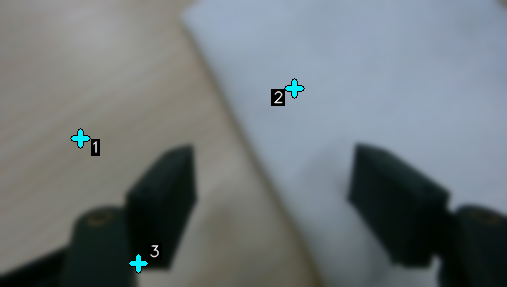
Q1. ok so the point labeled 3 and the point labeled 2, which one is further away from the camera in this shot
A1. Ranking the point labeled 3 and the point labeled 2 by depth, the farther comes out as the point labeled 2.

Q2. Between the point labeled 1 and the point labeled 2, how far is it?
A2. The actual distance between the point labeled 2 and the point labeled 1 is close to 12.2 centimeters.

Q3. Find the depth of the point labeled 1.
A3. The point labeled 1 has a depth from the camera of 14.2 centimeters.

